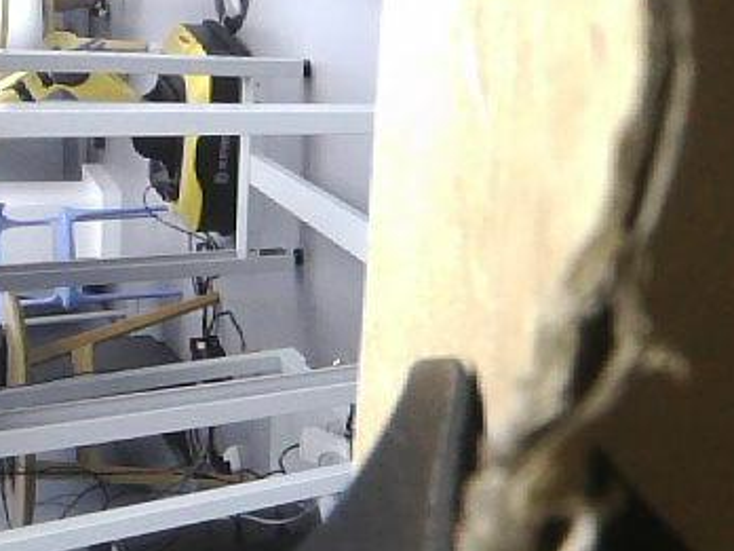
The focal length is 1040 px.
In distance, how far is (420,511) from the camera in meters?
0.09

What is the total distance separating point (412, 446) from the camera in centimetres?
9.7

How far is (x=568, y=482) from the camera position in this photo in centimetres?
8.9

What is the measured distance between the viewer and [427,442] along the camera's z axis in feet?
0.32

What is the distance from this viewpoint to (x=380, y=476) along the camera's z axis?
0.09 meters

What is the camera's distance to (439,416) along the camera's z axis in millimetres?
102

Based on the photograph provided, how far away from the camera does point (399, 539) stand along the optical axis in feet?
0.27
